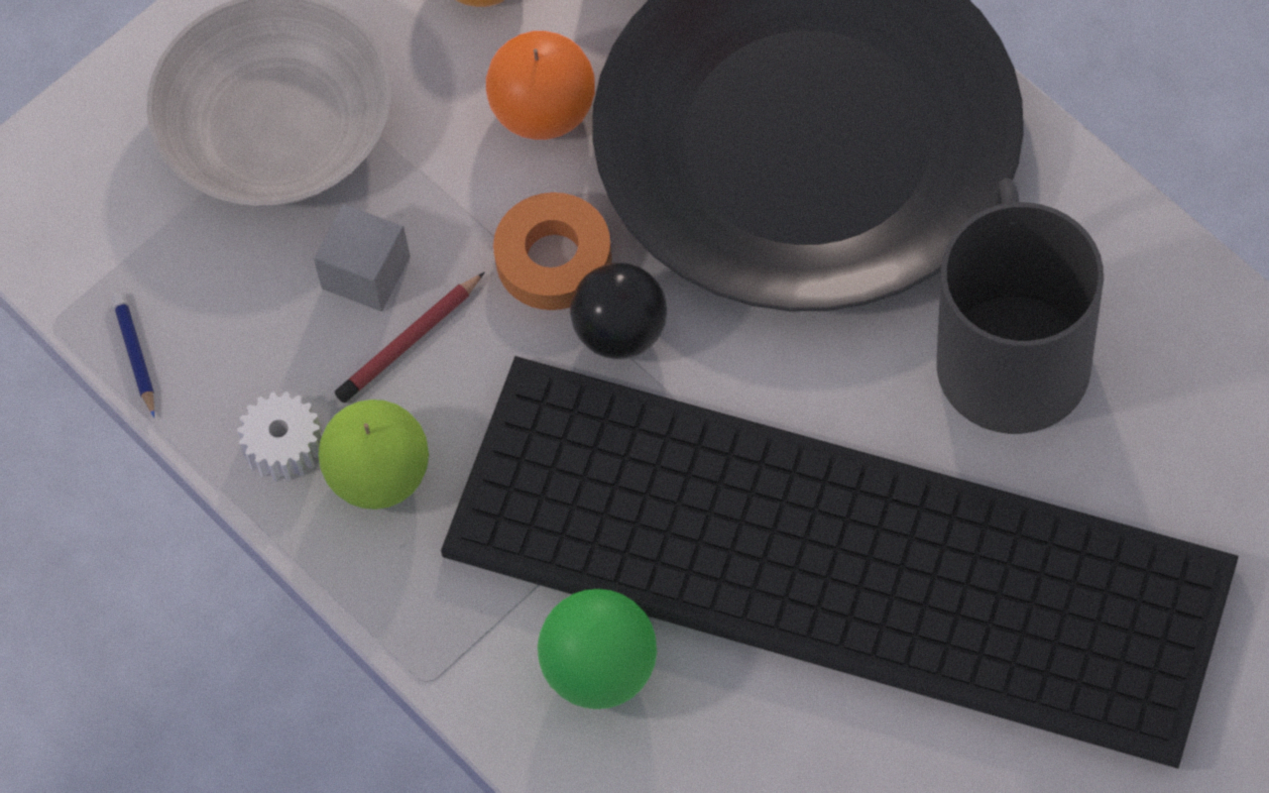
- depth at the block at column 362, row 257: 218 centimeters.
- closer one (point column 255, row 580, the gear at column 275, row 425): The gear at column 275, row 425.
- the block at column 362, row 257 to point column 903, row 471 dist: 34 centimeters.
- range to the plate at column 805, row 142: 224 centimeters.
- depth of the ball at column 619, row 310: 214 centimeters.
